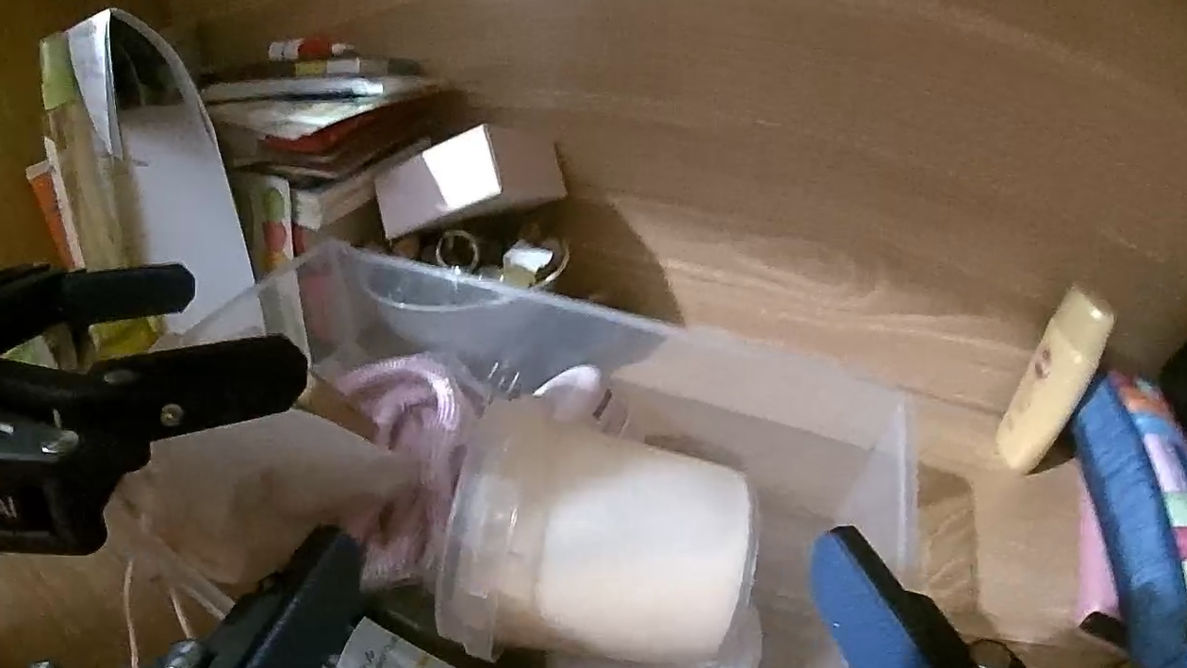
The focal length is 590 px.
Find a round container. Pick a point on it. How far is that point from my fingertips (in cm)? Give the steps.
Where the fingertips would meet: at (589, 540), depth ≈ 12.9 cm
Round container: at (589, 542), depth ≈ 11.9 cm
Forward = object depth - fingertip depth = 11.9 - 12.9 = -1.0 cm
Right of the fingertips ≈ 0.0 cm
Down from the fingertips ≈ -0.2 cm
Total distance = sqrt(forward^2 + right^2 + down^2) = sqrt((-1.0)^2 + 0.0^2 + (-0.2)^2) = 1.0 cm
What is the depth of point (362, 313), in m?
0.269
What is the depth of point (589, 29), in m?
0.256
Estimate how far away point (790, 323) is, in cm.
30.8
